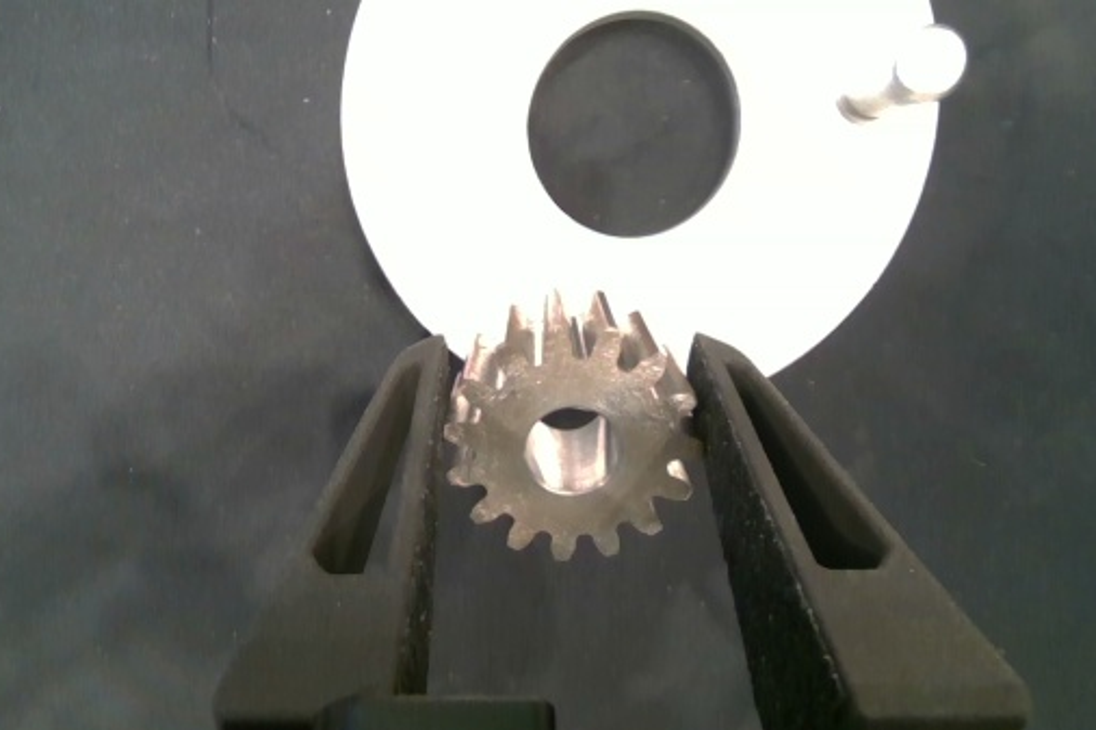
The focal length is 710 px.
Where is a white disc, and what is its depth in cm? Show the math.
Position in the image: (754, 278)
Edge pixels: (351, 186), (921, 186)
Apparent span = 921 - 351 = 570 px
Physical span ≈ 13.5 cm
Depth = focal length × physical span / apparent span = 710 × 13.5 / 570 = 16.8 cm
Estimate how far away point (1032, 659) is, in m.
0.20
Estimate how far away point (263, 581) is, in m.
0.20
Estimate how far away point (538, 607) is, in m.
0.20
